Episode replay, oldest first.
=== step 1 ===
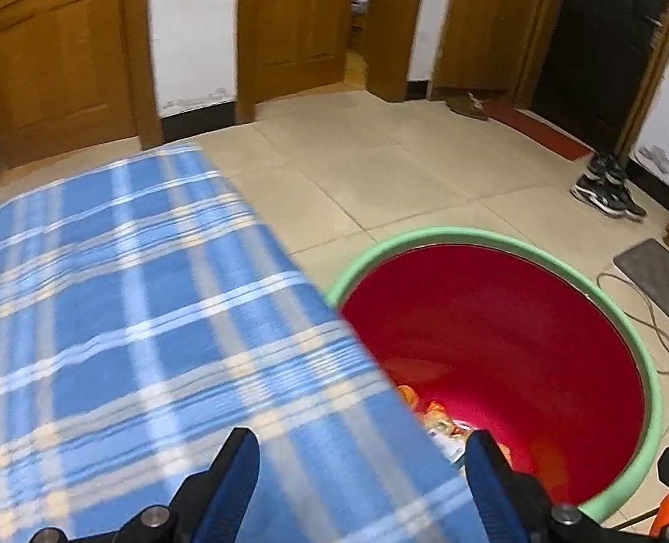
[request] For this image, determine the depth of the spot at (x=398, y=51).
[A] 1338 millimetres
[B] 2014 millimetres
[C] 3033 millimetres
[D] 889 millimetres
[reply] B
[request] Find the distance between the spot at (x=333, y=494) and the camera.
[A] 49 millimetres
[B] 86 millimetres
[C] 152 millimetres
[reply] C
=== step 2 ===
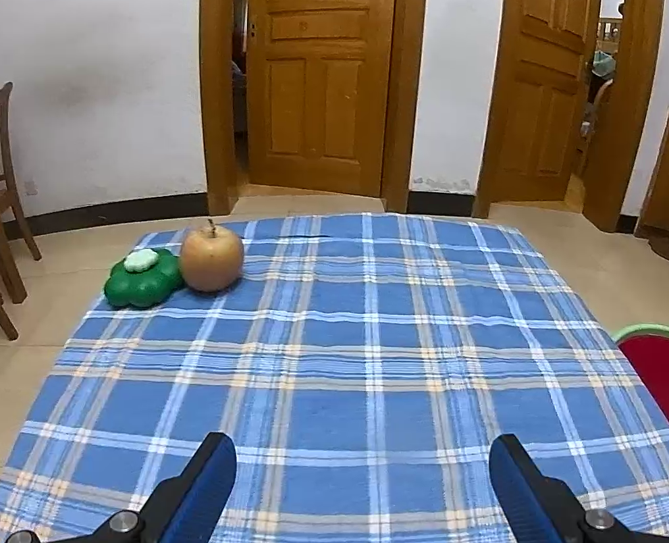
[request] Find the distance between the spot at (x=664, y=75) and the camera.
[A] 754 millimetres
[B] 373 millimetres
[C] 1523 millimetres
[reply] C
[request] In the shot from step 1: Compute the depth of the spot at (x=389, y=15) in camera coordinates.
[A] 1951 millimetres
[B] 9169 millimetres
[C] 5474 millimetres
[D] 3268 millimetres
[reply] A
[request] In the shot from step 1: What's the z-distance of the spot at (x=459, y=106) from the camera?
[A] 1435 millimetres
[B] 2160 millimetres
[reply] B
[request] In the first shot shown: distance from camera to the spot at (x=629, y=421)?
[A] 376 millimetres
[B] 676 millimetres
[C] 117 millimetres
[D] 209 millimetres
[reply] D
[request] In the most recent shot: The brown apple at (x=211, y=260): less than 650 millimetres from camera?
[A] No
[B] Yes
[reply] B
